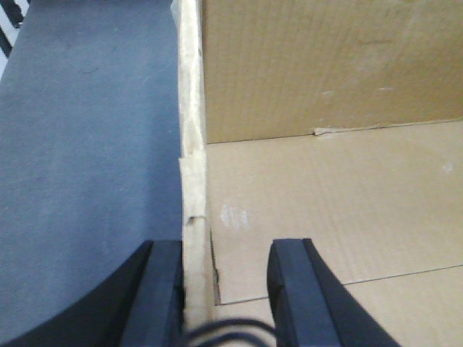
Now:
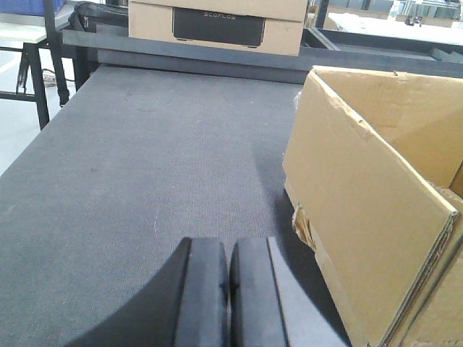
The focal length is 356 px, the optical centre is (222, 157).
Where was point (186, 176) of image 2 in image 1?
[134, 172]
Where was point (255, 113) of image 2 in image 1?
hidden
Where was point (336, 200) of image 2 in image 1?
hidden
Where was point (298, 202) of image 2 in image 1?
hidden
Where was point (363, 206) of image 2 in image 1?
hidden
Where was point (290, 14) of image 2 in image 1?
out of view
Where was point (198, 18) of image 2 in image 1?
out of view
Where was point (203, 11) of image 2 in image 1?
out of view
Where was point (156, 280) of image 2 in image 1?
on the gripper
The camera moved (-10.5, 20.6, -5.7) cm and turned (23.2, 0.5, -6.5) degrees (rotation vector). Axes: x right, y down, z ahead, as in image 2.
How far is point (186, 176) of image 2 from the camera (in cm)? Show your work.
In image 1: (134, 172)
Lens distortion: small
Corrected for the turn = (134, 172) rotated by (-23.2, -0.5, 6.5) degrees = (111, 315)
Disparity in y = 315 - 176 = 139 px
Pixels from centre = 315 - 157 = 158 px
Depth = (focal length * move down - pixels from centre * move ahead) / disparity = (356 * 20.6 - 158 * (-5.7)) / 139 = (7333.6 - (-900.6)) / 139 = 8234.2 / 139 = 59.2 cm
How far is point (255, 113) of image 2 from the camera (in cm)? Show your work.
In image 1: hidden, so can't triangulate
Depth ~ 86.7 cm
